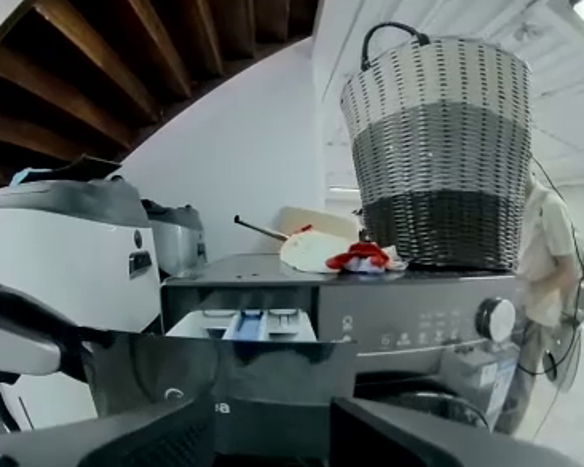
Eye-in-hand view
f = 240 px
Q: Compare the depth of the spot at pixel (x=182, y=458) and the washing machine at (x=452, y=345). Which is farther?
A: The washing machine at (x=452, y=345) is the more distant one.
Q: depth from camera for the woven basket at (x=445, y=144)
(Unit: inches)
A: Close to 15.0 in.
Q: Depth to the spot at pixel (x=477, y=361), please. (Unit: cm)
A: Somewhere near 28.4 cm.
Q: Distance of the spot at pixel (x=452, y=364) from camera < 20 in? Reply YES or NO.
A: YES
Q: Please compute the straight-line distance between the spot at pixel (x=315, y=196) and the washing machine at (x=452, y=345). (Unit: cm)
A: About 160.6 cm, straight-line.
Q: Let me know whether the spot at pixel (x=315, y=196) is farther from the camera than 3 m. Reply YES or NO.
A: NO
